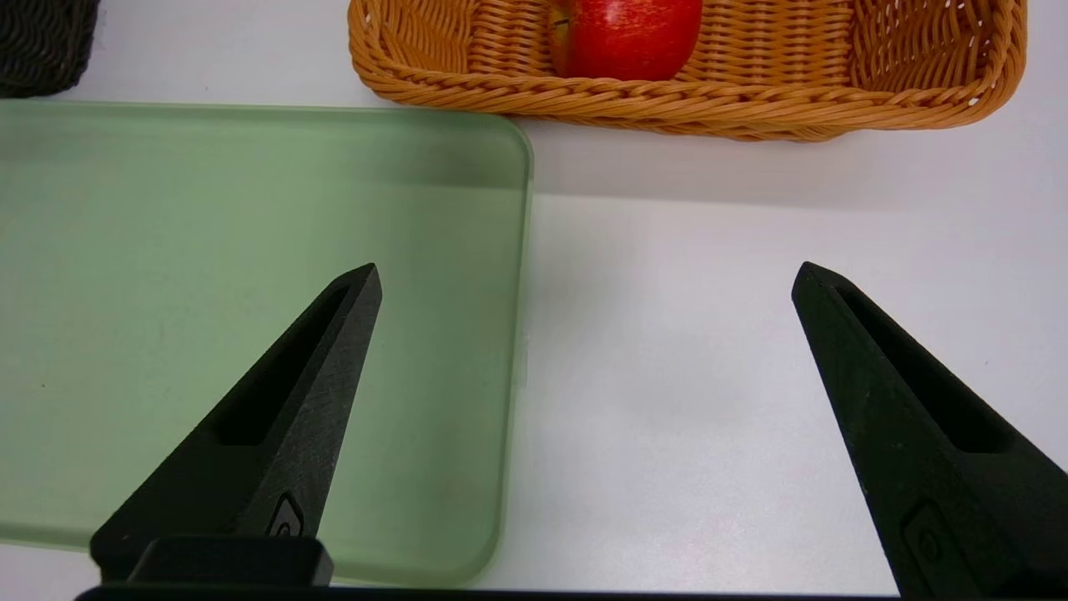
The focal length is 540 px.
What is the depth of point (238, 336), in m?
0.32
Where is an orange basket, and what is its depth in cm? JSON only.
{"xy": [810, 69], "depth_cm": 31.1}
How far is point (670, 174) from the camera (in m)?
0.32
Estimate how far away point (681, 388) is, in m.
0.30
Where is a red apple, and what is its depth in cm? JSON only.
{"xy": [617, 38], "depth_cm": 25.0}
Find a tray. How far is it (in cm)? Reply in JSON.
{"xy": [190, 214], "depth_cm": 33.9}
